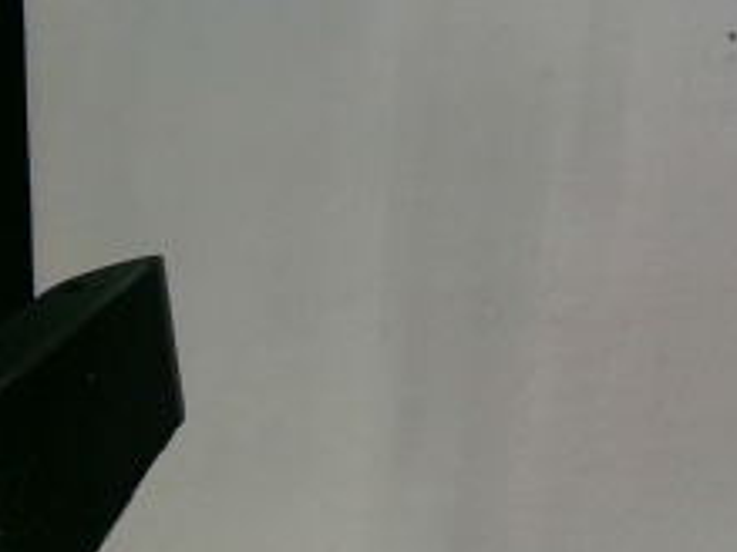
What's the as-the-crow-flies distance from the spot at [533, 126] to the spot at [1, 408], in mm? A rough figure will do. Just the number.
151
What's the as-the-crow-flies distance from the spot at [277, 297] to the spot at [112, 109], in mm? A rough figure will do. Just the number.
67
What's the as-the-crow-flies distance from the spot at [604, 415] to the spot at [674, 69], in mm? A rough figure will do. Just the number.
96
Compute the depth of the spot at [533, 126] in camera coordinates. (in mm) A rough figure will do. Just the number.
189
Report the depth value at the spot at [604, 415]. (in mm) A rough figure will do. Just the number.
199
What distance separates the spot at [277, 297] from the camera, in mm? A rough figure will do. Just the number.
206
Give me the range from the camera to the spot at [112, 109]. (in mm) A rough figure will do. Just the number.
204
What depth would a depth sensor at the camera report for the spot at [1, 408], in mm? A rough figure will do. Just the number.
68
